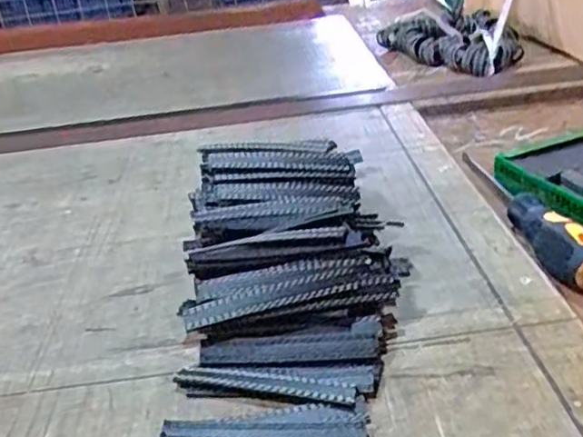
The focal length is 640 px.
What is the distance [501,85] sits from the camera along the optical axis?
0.722 meters

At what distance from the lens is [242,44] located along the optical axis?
101.4 centimetres

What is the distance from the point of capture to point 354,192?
0.416 meters

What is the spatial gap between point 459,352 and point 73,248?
294 millimetres

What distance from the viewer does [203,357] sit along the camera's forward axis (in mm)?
336

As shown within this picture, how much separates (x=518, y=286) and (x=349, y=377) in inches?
4.96

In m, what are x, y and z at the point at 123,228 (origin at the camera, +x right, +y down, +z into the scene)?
(-0.129, 0.008, 0.494)

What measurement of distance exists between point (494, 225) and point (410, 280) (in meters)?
0.088

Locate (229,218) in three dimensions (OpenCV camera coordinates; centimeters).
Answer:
(-3.9, 0.0, 40.5)

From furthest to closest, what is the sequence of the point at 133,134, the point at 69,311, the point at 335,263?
the point at 133,134 > the point at 69,311 > the point at 335,263

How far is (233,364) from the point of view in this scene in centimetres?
33.1

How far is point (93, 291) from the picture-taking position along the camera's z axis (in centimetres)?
42.2

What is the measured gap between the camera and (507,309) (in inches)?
13.88

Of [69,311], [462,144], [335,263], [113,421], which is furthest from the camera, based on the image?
[462,144]

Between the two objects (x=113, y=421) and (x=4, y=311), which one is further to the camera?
(x=4, y=311)

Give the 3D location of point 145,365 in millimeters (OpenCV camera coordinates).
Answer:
(-79, 80, 347)

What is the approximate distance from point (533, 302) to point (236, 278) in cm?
16.5

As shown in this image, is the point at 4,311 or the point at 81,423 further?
the point at 4,311

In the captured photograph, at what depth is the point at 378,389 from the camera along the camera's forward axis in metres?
0.307

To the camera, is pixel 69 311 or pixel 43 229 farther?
pixel 43 229

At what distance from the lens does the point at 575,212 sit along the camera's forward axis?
450 mm

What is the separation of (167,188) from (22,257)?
0.132 metres

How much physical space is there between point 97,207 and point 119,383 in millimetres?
234
